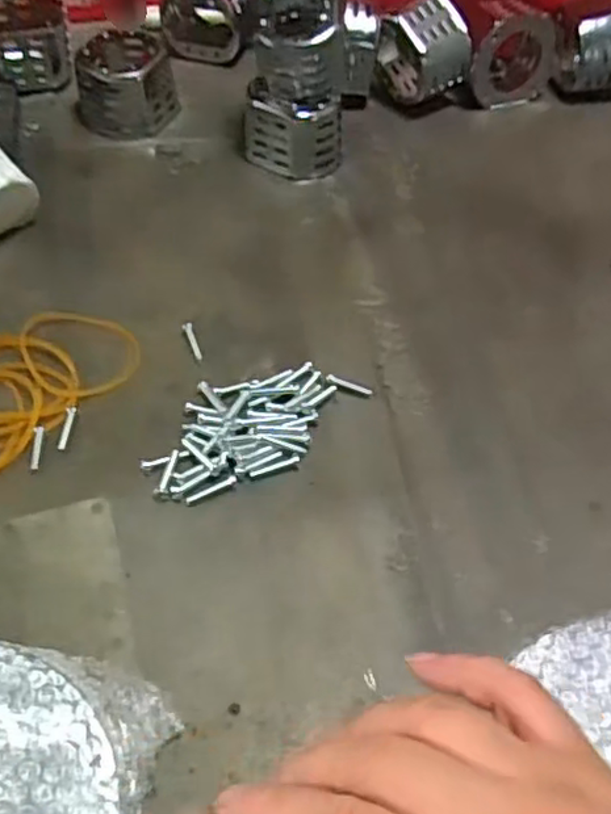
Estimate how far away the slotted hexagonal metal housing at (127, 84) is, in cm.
45.5
